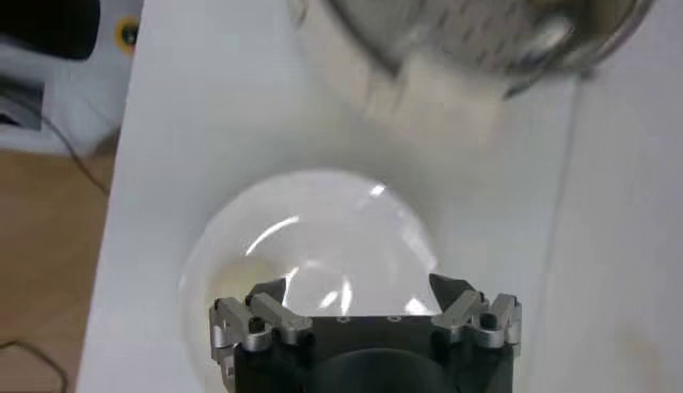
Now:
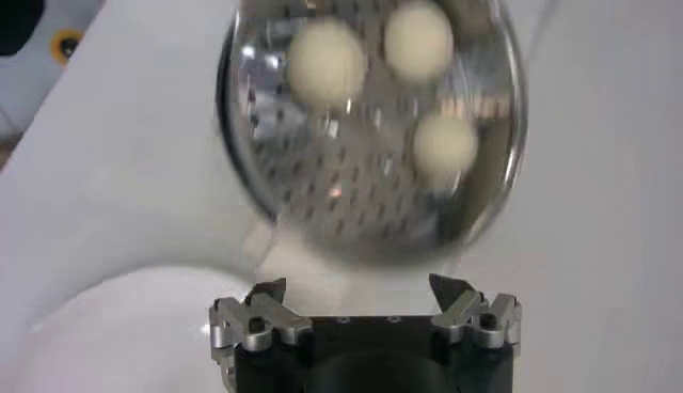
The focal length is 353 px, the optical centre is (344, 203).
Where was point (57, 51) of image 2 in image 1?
[121, 42]
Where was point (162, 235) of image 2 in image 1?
[274, 150]
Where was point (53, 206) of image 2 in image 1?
[173, 140]
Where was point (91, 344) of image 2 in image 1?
[240, 262]
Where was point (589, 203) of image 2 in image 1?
out of view
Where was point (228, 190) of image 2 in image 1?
[324, 92]
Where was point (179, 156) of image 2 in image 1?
[269, 67]
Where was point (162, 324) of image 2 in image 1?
[296, 235]
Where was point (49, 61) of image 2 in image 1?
[118, 54]
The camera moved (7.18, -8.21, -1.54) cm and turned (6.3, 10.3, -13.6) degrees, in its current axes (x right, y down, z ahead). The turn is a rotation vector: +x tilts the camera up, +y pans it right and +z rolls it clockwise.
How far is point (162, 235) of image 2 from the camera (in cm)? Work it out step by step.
Same point in image 1: (274, 150)
Lens distortion: small
Without the rotation = (274, 150) rotated by (-6.3, -10.3, 13.6) degrees = (218, 164)
Parallax in y = 164 - 235 = -71 px
Pixels from centre = 164 - 203 = -39 px
Depth = (focal length * move down - pixels from centre * move ahead) / parallax = (353 * (-8.21) - (-39) * (-1.54)) / (-71) = (-2898.13 - 60.06) / (-71) = -2958.19 / (-71) = 41.7 cm
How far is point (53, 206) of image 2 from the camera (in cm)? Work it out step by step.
Same point in image 1: (173, 140)
Lens distortion: small
Without the rotation = (173, 140) rotated by (-6.3, -10.3, 13.6) degrees = (109, 125)
Parallax in y = 125 - 206 = -81 px
Pixels from centre = 125 - 203 = -78 px
Depth = (focal length * move down - pixels from centre * move ahead) / parallax = (353 * (-8.21) - (-78) * (-1.54)) / (-81) = (-2898.13 - 120.12) / (-81) = -3018.25 / (-81) = 37.3 cm
